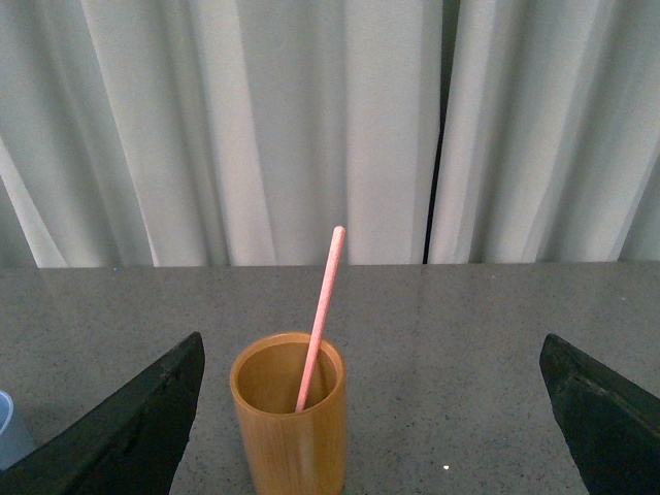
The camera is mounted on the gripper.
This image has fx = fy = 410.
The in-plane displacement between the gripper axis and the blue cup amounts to 9.5 inches to the left and 8.1 inches down.
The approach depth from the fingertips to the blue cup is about 4.5 inches.
